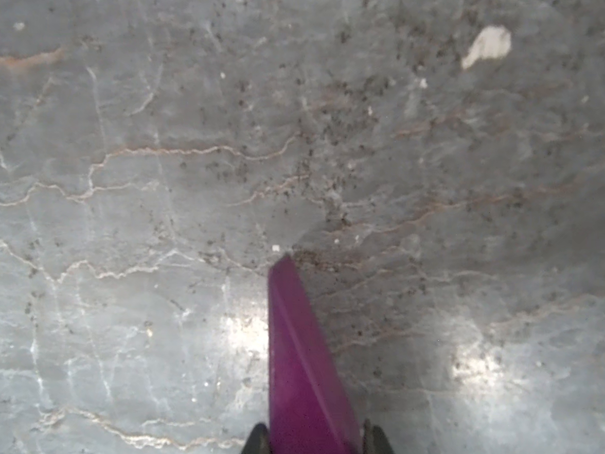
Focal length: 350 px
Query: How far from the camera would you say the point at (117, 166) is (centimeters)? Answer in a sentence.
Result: The camera sees the point at (117, 166) at a depth of 11.3 centimeters.
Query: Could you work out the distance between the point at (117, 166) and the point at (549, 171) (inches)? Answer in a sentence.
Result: The estimated distance from the point at (549, 171) to the point at (117, 166) is 5.0 inches.
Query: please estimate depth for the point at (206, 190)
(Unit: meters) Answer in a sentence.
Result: The point at (206, 190) has a depth from the camera of 0.108 meters.
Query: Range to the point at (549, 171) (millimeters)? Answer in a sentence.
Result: Seen from the camera, the point at (549, 171) lies at a depth of 89 millimeters.
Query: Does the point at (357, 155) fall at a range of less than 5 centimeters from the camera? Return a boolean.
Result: false
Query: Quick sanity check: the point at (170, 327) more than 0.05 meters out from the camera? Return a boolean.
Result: true
